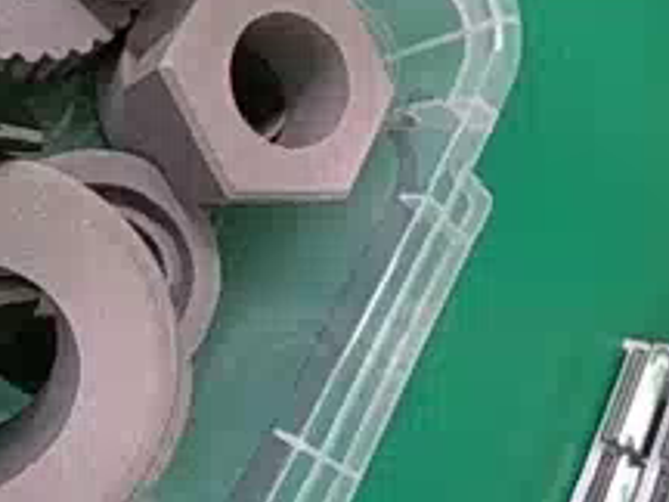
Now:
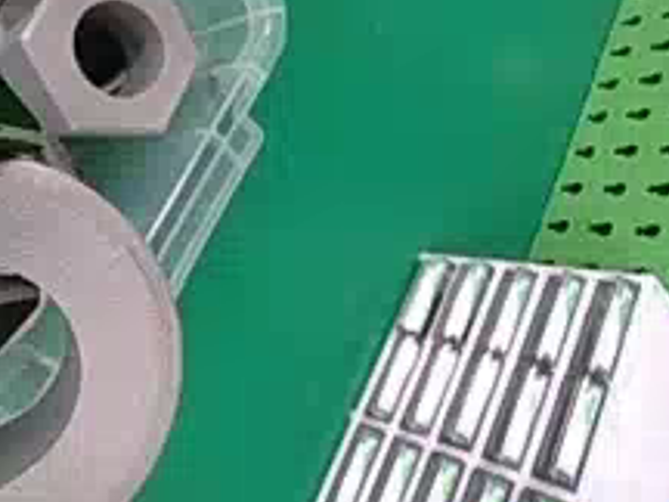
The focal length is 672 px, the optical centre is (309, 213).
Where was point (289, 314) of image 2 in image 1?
[470, 425]
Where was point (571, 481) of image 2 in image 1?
out of view
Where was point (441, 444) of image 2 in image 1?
out of view
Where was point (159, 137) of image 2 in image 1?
[337, 204]
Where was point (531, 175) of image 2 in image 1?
out of view
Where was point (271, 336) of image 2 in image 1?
[448, 454]
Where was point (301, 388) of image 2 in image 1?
out of view
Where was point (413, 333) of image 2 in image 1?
[631, 451]
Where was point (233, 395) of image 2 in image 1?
out of view
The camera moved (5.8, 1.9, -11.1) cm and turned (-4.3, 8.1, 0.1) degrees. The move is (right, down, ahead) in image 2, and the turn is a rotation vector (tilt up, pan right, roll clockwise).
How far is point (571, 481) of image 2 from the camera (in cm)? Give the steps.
Same point in image 1: out of view, so can't triangulate
Depth ≈ 43.3 cm
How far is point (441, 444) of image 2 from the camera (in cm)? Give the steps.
Same point in image 1: out of view, so can't triangulate
Depth ≈ 51.8 cm
